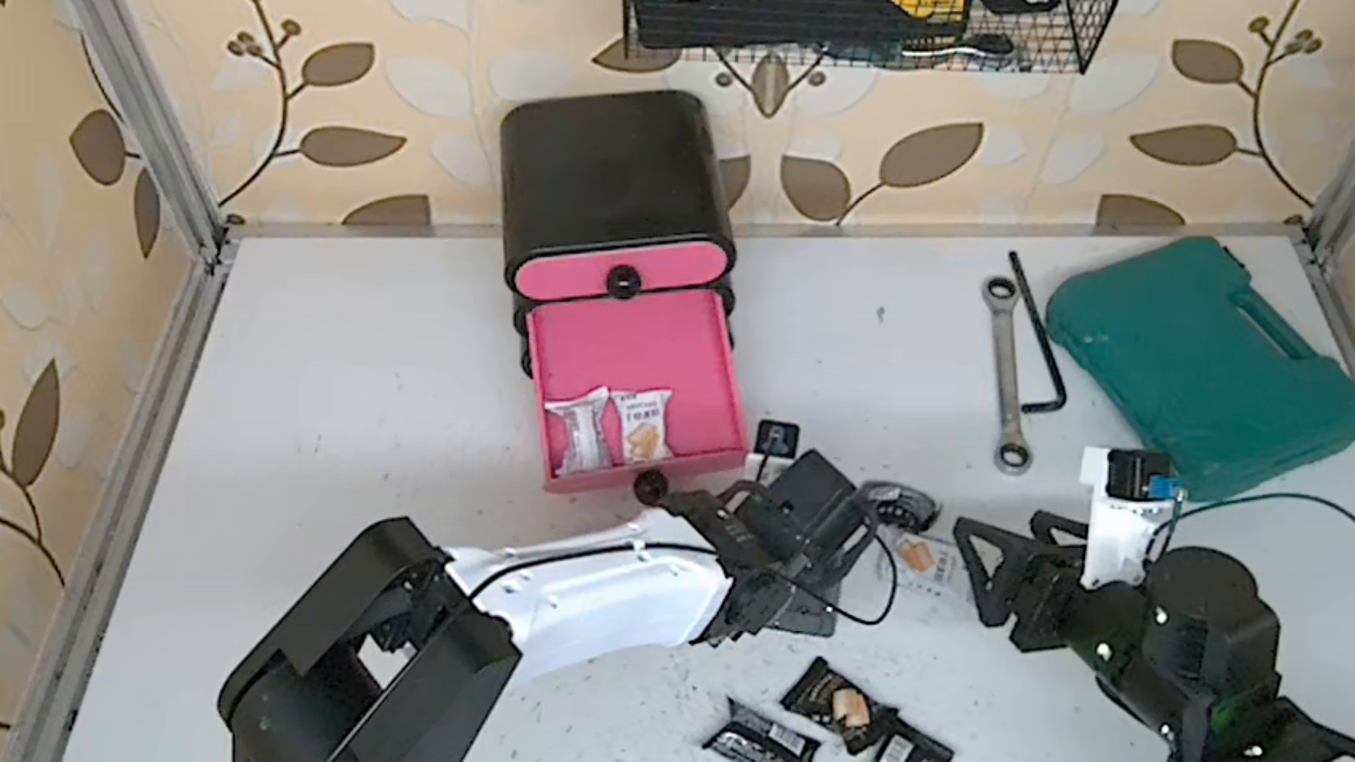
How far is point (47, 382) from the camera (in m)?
1.00
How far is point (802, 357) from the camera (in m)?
1.14
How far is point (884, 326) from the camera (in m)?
1.16
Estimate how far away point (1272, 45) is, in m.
1.09
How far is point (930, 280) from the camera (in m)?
1.21
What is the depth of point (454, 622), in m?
0.53
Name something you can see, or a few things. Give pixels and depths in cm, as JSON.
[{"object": "green plastic tool case", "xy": [1215, 384], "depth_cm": 106.4}, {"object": "silver ratchet wrench", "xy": [1012, 457], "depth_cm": 104.5}, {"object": "black hex key", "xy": [1013, 257], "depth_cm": 120.6}]
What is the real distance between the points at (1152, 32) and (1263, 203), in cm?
28.3
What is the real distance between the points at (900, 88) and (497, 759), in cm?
70.3
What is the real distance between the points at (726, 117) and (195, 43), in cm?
50.2
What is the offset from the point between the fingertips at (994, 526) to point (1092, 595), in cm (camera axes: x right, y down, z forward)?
3.7, 2.9, -9.9
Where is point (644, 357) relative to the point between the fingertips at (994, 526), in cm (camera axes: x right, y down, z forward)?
-26.1, -12.2, 16.9
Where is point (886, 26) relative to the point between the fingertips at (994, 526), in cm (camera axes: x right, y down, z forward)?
-7.7, -36.7, 1.5
